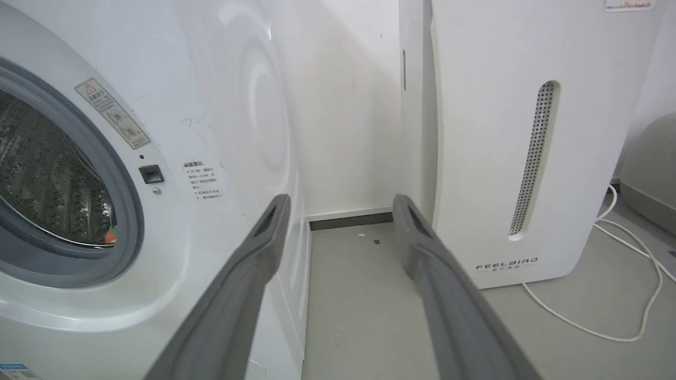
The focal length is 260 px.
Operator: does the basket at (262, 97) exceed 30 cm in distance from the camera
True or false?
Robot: no basket in this image
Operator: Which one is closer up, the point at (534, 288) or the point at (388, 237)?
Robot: point at (534, 288)
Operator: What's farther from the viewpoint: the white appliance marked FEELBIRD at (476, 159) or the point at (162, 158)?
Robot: white appliance marked FEELBIRD at (476, 159)
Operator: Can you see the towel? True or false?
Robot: false
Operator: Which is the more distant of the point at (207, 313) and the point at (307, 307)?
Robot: point at (307, 307)
